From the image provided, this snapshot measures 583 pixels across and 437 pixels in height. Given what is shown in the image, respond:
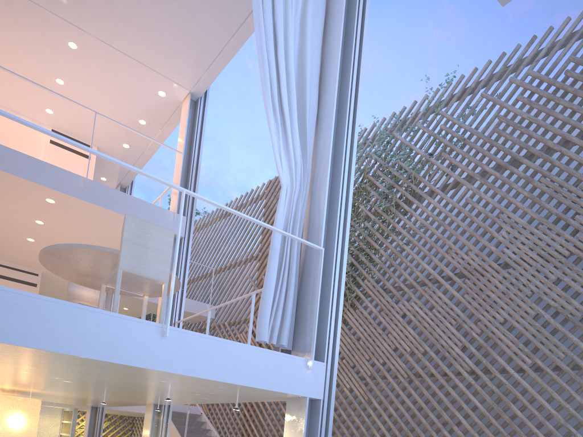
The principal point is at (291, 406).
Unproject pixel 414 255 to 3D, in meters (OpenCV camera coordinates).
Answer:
(1.02, -1.25, 3.88)

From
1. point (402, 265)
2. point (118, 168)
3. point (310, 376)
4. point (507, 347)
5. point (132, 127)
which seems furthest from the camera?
point (402, 265)

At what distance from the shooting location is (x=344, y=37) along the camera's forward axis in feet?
7.46

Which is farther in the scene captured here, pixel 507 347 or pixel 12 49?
pixel 12 49

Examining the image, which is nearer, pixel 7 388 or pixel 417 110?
pixel 7 388

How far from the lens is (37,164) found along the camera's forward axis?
307 centimetres

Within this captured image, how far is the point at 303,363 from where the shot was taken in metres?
2.01

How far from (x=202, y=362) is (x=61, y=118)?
153 inches

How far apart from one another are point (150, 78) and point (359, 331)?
260 cm

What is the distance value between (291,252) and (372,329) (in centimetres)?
209

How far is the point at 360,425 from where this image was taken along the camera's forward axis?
4.07m

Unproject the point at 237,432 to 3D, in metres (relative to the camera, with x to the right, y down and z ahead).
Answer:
(-0.61, 0.30, 5.34)

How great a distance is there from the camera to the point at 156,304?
5.68m

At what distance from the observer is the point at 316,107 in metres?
2.21

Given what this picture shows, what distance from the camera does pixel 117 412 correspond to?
5987 millimetres

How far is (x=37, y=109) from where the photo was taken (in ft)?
13.5

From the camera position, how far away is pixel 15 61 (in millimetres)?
3588

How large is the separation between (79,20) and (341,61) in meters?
2.13

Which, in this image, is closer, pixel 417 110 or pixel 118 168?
pixel 417 110

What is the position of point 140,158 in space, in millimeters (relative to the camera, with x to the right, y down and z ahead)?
(-1517, -2494, 4703)

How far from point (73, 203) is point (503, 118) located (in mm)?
3183

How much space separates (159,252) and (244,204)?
15.1 feet

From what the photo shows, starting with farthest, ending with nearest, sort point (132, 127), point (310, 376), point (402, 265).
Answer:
1. point (402, 265)
2. point (132, 127)
3. point (310, 376)
